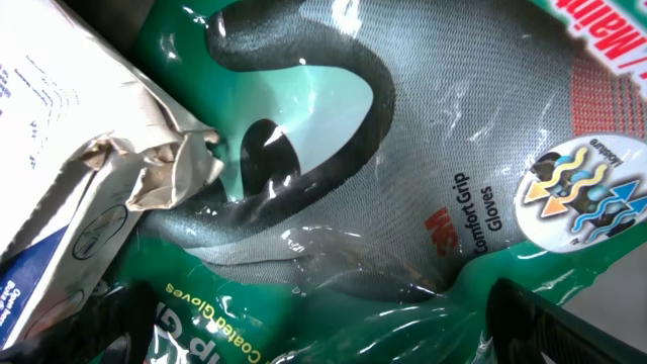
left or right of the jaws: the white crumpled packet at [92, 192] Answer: Left.
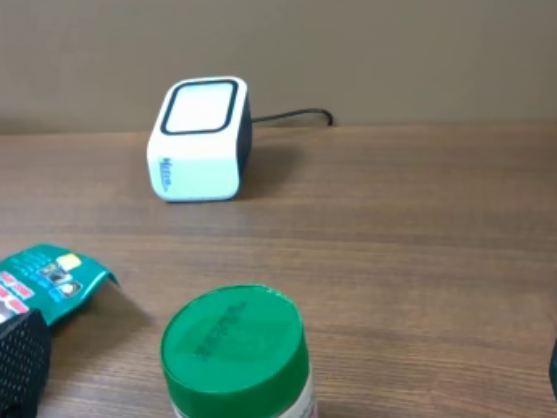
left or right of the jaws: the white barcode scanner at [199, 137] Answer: Left.
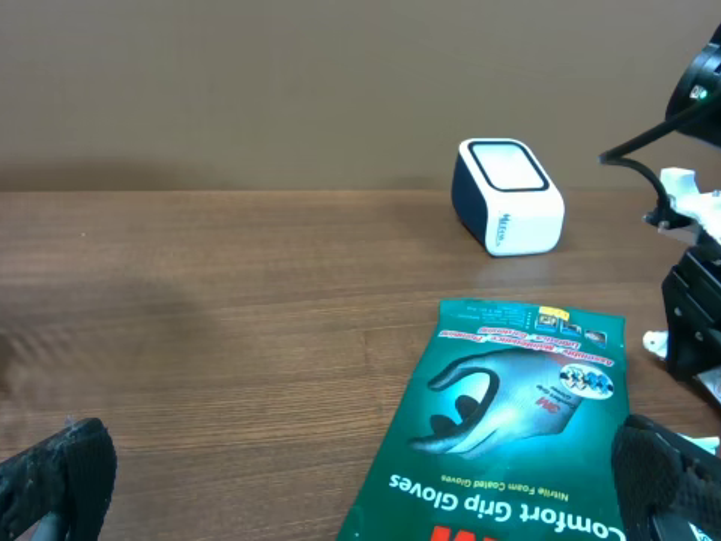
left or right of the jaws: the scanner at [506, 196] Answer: Right.
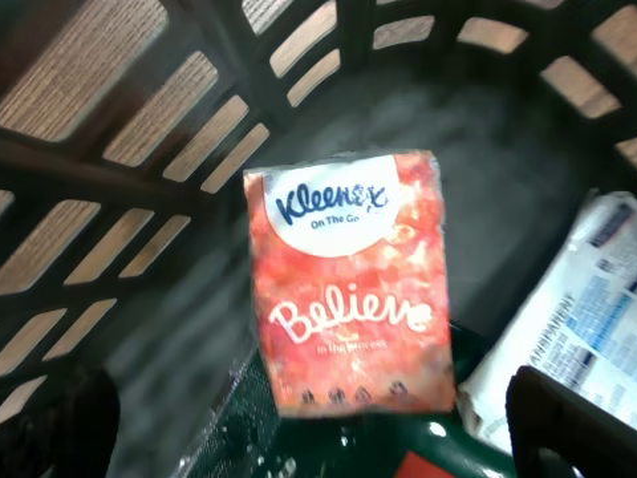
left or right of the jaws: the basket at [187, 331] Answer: Left.
